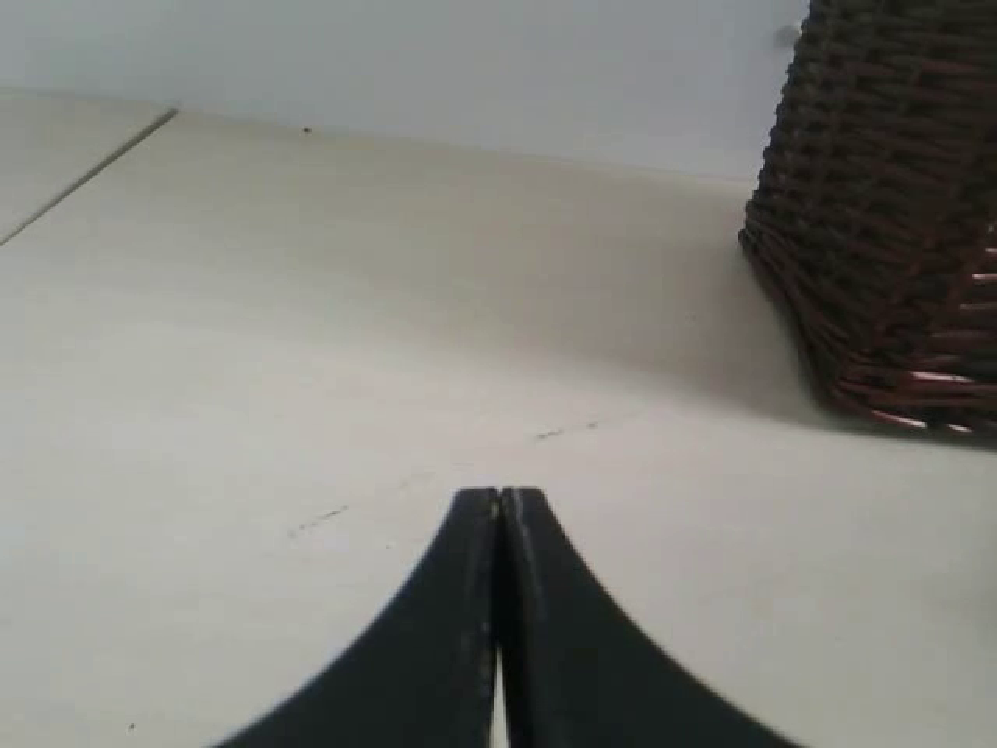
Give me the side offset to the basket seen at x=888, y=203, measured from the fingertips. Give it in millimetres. right by 191 millimetres
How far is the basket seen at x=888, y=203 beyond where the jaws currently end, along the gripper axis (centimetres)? 27.9 centimetres
